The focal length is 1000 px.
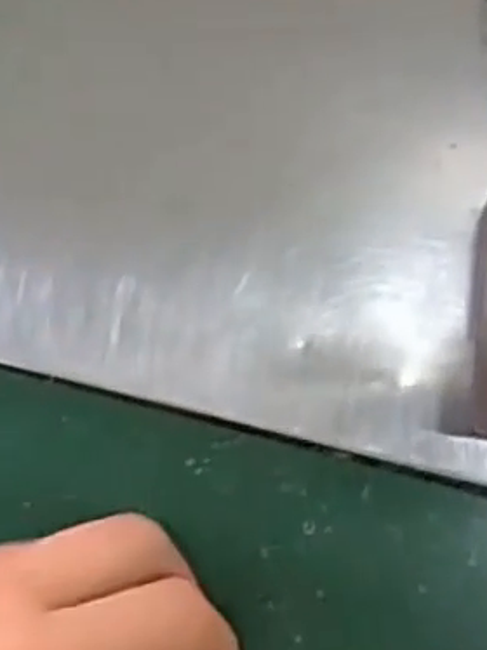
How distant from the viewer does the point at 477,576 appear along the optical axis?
291mm

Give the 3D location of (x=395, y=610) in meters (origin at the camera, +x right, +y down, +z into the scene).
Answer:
(0.044, 0.083, 0.292)

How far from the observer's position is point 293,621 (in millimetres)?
295

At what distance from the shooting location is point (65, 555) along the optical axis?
241 mm

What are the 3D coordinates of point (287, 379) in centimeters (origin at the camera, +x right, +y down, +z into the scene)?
(1.4, 1.7, 30.7)

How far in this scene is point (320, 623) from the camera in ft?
0.965

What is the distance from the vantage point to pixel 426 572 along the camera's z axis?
29.3 centimetres

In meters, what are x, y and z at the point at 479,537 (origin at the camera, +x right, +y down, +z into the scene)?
(0.069, 0.062, 0.292)

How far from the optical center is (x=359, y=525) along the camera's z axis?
11.69 inches

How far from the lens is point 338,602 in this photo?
294 millimetres

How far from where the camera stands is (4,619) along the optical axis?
0.222 meters

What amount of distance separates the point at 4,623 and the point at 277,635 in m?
0.099

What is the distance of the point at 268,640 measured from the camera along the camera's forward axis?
0.296m
